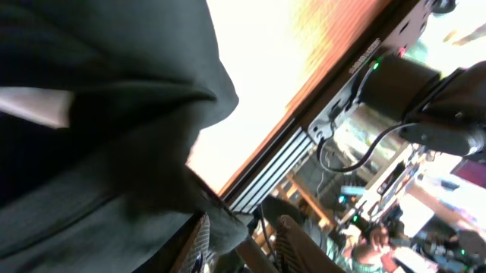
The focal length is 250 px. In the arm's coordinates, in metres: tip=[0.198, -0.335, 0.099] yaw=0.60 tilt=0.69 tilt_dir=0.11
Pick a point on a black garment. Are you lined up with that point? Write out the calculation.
Black garment: at (108, 197)
Spot straight below the gripper: (159, 115)
Gap right in the picture: about -0.043 m
Gap up in the picture: about -0.033 m
Picture right, in the arm's axes = (cos(yaw), sin(yaw)) = (cos(0.60), sin(0.60)) = (0.825, 0.565)
Picture up, in the arm's axes = (-sin(yaw), cos(yaw)) = (-0.565, 0.825)
Move = gap right * picture right + gap up * picture up = -0.043 * (0.825, 0.565) + (-0.033) * (-0.565, 0.825) = (-0.017, -0.052) m
New position = tip + move = (0.198, -0.335) + (-0.017, -0.052) = (0.181, -0.387) m
Distance to move = sqrt((-0.017)^2 + (-0.052)^2) = 0.055 m
Lined up (within 0.02 m)? 0.055 >= 0.02, so no
